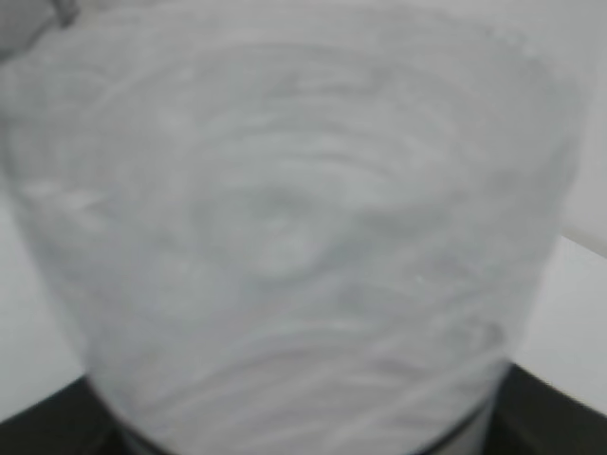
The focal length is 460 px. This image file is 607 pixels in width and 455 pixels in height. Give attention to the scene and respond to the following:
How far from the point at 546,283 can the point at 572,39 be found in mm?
195

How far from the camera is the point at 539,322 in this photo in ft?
1.133

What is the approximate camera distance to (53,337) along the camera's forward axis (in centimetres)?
34.0

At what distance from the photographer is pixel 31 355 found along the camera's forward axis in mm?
327

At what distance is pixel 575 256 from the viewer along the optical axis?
409 mm

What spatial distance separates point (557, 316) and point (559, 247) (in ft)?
0.295

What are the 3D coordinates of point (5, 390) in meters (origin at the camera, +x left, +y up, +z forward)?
(0.195, -0.116, 0.303)

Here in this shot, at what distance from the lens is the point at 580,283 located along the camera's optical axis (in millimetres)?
379

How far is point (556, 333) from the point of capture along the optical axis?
33.7cm

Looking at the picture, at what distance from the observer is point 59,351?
12.97 inches

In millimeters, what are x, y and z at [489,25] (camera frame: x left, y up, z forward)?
(-167, 168, 424)

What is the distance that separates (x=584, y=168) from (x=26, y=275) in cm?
48.4

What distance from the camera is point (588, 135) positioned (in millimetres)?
391

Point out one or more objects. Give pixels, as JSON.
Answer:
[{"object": "bottle", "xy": [285, 236]}]
